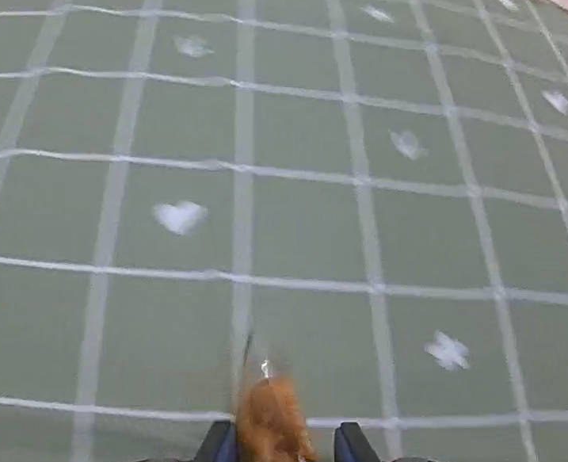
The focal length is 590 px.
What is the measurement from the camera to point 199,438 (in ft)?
0.541

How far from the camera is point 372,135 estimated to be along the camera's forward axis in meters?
0.253

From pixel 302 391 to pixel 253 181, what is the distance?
0.084 meters

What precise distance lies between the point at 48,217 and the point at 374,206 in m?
0.123

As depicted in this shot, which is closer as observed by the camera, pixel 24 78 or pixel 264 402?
pixel 264 402

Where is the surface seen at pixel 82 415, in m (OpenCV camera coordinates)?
(-0.060, 0.053, 0.162)

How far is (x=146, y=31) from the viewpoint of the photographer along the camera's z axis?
0.269 meters

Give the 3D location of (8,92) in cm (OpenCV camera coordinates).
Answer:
(-11.8, -6.2, 23.3)

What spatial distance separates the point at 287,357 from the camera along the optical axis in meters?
0.186

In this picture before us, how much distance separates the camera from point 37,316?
177 mm

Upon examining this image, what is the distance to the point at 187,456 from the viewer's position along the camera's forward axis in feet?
0.527

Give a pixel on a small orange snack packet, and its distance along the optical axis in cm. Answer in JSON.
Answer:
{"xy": [276, 460], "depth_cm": 13.3}

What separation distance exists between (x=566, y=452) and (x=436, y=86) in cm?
18.1

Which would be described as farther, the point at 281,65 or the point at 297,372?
the point at 281,65

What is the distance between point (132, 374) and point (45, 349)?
29 millimetres

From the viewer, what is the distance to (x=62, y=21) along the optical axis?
0.873 ft

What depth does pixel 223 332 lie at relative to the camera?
0.614ft

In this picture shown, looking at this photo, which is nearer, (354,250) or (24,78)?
(354,250)
